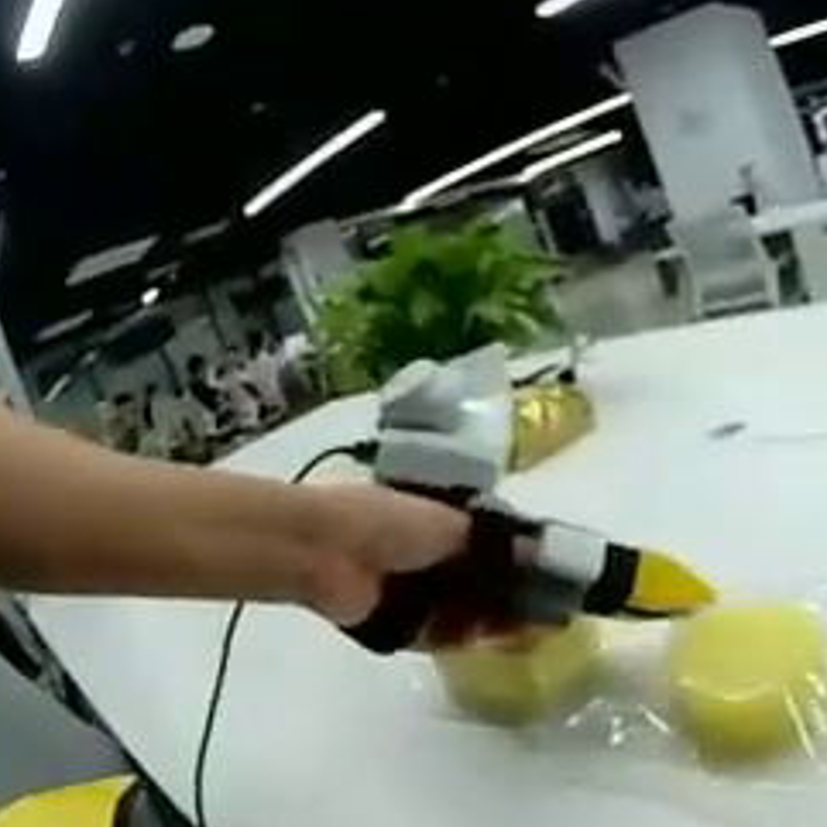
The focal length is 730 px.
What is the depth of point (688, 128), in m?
5.114
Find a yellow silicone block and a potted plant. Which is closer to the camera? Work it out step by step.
Yellow silicone block: pixel (753, 664), depth ≈ 30.9 cm
Potted plant: pixel (454, 293), depth ≈ 96.5 cm
Comparison: 30.9 < 96.5
Closer to the camera: yellow silicone block
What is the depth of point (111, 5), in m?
2.569
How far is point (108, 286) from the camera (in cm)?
482.5
